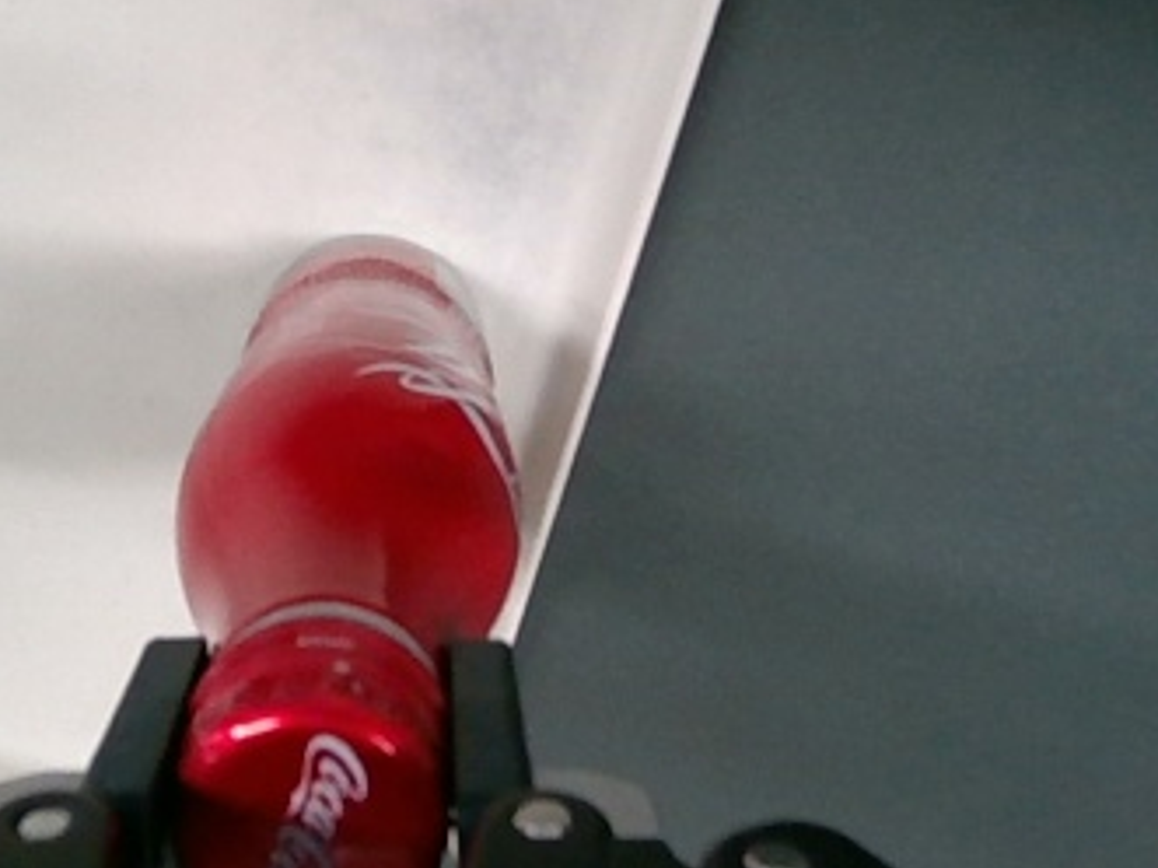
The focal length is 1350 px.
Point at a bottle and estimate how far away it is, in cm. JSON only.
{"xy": [351, 477], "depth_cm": 17.5}
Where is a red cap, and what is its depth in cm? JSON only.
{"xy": [313, 820], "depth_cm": 12.2}
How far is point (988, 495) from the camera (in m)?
0.31
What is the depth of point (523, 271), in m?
0.30
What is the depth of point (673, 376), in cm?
30.8
